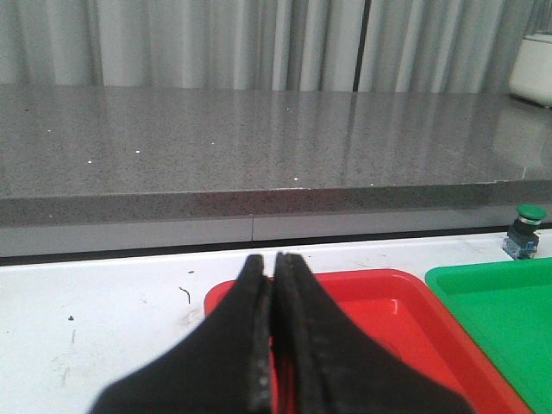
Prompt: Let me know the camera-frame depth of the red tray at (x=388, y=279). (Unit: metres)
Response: 0.520

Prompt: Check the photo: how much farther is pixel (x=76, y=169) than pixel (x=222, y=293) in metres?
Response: 0.131

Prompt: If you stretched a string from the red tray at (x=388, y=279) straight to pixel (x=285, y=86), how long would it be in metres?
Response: 0.820

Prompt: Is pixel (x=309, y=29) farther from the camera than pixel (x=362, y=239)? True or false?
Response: true

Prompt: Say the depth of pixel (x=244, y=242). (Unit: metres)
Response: 0.626

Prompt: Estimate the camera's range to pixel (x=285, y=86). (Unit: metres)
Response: 1.224

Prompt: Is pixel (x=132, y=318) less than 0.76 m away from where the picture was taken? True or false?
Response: true

